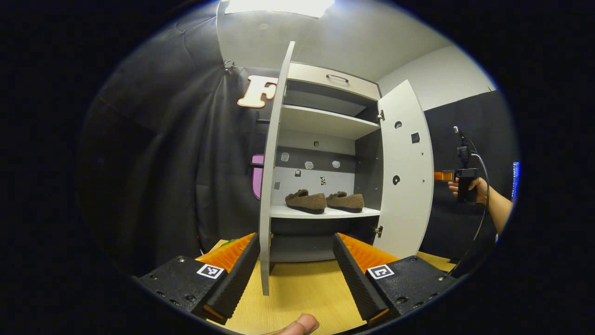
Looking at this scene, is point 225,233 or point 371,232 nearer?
point 371,232

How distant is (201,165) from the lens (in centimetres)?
68.7

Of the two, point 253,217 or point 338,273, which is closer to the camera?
point 338,273

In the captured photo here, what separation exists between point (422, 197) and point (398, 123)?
341 mm

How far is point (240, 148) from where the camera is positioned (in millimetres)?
800

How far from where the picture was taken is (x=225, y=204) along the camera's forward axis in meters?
0.760

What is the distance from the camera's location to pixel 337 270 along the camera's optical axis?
0.505 metres

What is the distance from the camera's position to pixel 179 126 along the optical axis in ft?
1.637

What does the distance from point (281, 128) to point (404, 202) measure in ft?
2.298

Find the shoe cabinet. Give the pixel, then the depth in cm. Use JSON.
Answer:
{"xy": [325, 121], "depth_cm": 63.5}

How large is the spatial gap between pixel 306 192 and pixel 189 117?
27.94 inches

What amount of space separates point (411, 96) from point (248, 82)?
0.950m

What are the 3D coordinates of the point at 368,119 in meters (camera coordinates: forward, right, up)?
(0.695, 0.386, 0.305)

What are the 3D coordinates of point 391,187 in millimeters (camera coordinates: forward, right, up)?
(495, 372, -79)

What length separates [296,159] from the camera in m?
0.772

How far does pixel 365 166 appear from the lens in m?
0.716

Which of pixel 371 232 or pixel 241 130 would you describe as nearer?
pixel 371 232

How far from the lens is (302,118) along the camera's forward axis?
2.072 feet
